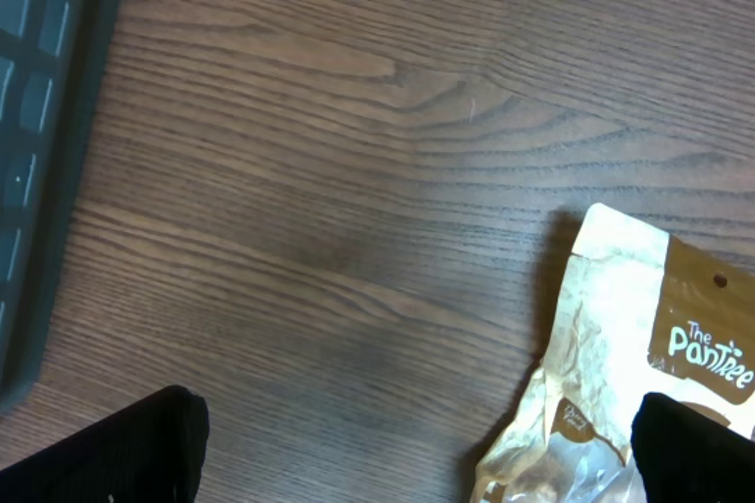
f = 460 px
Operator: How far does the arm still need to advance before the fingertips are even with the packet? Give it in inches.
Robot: 3.9
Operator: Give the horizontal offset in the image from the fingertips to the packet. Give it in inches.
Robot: right by 4.7
